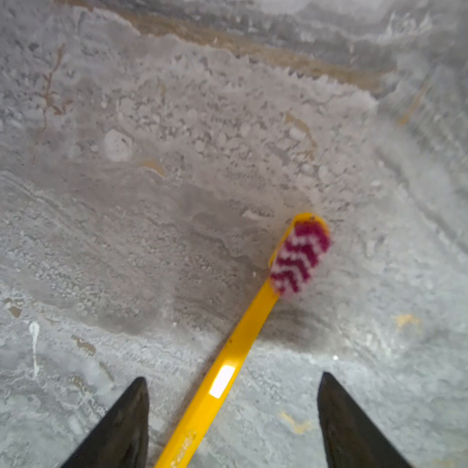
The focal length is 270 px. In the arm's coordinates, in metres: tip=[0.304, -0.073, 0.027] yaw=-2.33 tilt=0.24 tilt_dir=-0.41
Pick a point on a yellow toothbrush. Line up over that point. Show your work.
Yellow toothbrush: at (247, 333)
Where the gripper would land: (235, 366)
Gap right in the picture ≈ 0.005 m
Gap up in the picture ≈ 0.013 m
Picture right, in the arm's axes = (cos(yaw), sin(yaw)) = (cos(-2.33), sin(-2.33)) = (-0.688, -0.725)
Picture up, in the arm's axes = (-sin(yaw), cos(yaw)) = (0.725, -0.688)
Move = gap right × picture right + gap up × picture up = 0.005 × (-0.688, -0.725) + 0.013 × (0.725, -0.688) = (0.006, -0.013) m
Target = tip + move = (0.304, -0.073) + (0.006, -0.013) = (0.310, -0.086) m
Distance to move = √(0.006² + (-0.013)²) = 0.014 m
Lined up already (within 0.02 m)? 0.014 < 0.02, so yes
